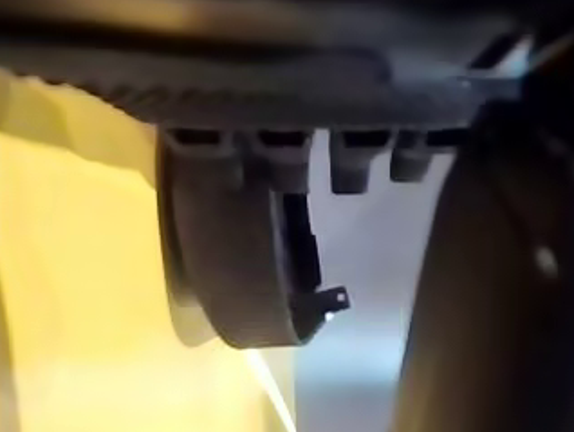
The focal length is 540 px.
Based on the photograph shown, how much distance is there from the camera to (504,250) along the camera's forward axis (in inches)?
1.82

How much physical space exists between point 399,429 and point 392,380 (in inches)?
35.57

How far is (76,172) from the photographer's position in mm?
139

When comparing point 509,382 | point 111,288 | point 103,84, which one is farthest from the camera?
point 111,288

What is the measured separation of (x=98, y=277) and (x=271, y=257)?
55 millimetres

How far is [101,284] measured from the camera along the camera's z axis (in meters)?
0.14

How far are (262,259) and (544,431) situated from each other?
0.14 m

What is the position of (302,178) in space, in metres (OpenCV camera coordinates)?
(0.004, -0.010, 0.141)

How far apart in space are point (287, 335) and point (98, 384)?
80 mm

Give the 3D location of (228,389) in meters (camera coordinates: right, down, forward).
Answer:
(-0.026, 0.078, 0.239)

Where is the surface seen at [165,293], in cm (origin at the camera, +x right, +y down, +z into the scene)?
(-4.0, 2.6, 18.0)

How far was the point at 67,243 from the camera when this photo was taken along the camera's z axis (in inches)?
5.22

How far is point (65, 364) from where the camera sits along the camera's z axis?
0.13 m

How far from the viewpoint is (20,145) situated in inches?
4.89

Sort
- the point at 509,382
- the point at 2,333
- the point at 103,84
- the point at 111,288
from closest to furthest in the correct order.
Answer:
the point at 509,382 < the point at 103,84 < the point at 2,333 < the point at 111,288

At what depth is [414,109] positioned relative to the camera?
0.07 m

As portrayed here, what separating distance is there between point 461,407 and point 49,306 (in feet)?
0.35

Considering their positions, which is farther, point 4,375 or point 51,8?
point 4,375

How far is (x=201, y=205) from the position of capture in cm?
16.8

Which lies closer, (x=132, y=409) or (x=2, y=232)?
(x=2, y=232)

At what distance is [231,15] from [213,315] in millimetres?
162

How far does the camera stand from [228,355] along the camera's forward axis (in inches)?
9.41

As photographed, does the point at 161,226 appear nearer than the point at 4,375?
No
